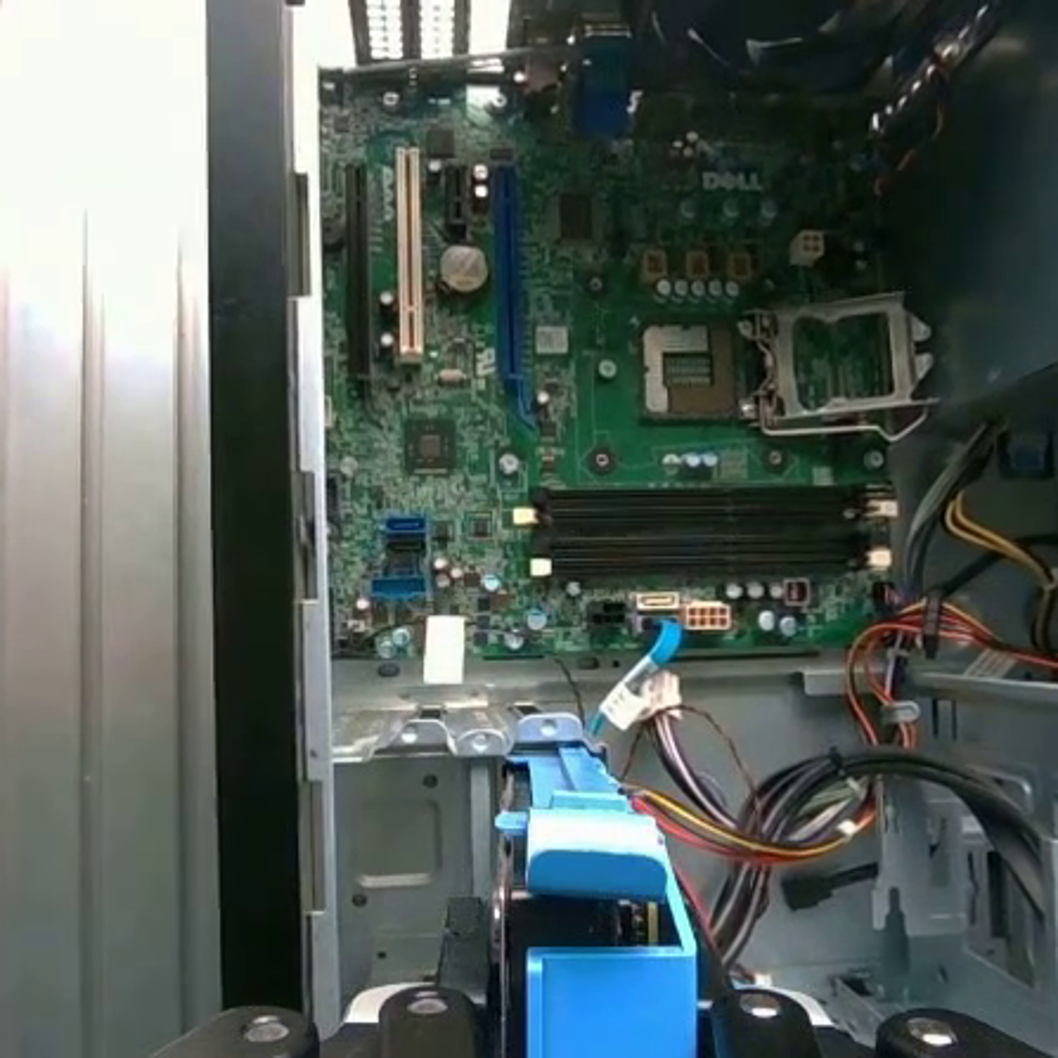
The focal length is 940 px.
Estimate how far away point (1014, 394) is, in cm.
34.8
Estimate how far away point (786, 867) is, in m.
0.411
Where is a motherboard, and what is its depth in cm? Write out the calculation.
Location: (626, 365)
Endpoints: (624, 138), (624, 647)
Span in the image = 647 − 138 = 509 px
Actual span ≈ 22.1 cm
Depth = focal length × actual span ÷ span in the image = 940 × 22.1 ÷ 509 = 40.8 cm
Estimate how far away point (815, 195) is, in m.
0.409
